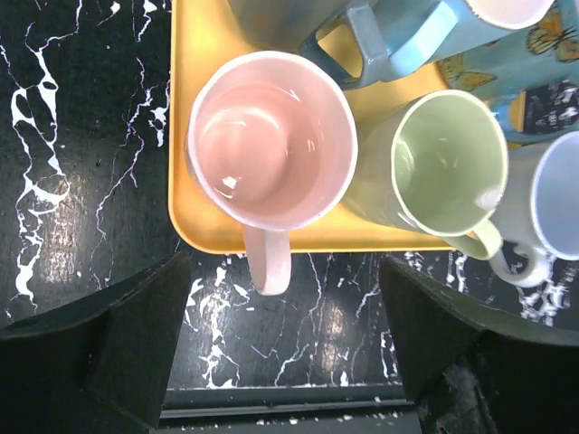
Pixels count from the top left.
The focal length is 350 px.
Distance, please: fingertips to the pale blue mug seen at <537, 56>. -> 22cm
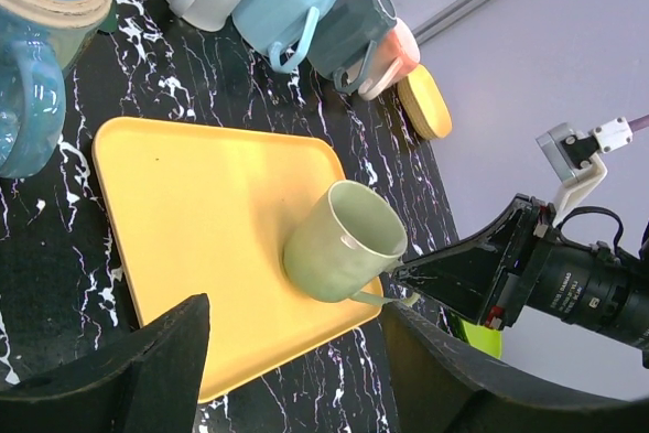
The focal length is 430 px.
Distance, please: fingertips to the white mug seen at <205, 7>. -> 38cm
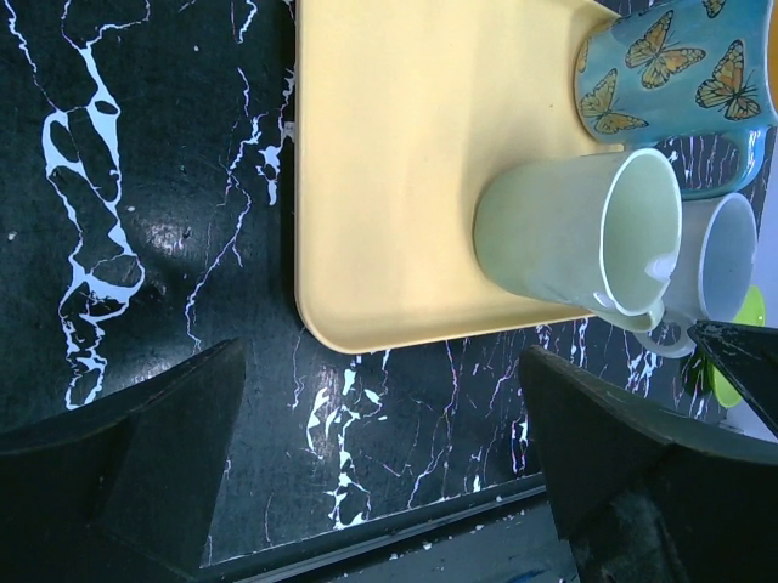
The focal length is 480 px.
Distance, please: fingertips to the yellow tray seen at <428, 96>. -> 17cm
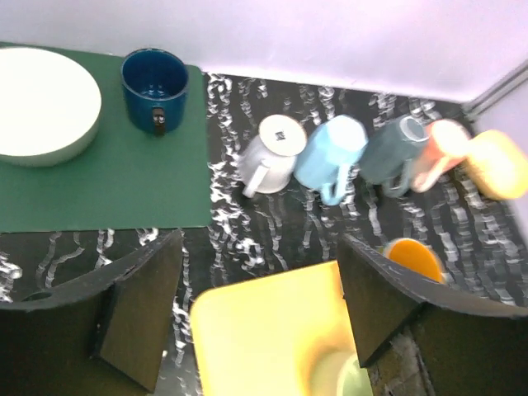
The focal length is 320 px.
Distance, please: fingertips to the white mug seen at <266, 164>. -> 30cm
